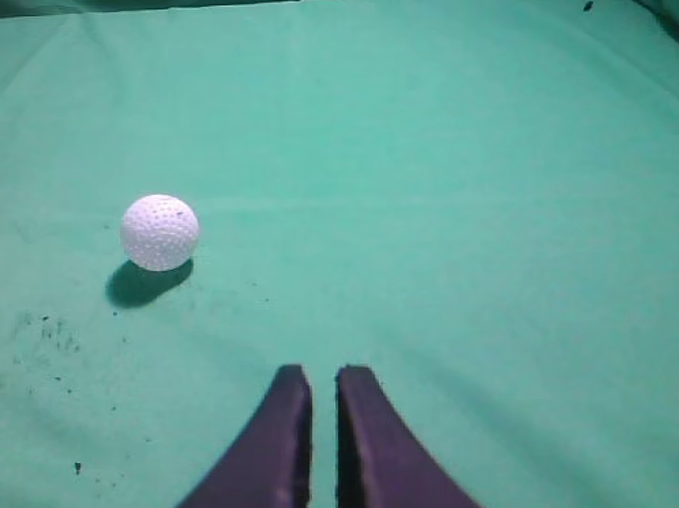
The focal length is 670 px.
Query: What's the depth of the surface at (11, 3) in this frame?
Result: approx. 0.739 metres
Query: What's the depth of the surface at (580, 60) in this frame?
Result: approx. 0.517 metres
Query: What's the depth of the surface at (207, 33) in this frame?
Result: approx. 0.621 metres
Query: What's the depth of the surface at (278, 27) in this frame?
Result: approx. 0.619 metres
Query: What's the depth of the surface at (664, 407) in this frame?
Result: approx. 0.275 metres
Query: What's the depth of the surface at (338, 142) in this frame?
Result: approx. 0.451 metres
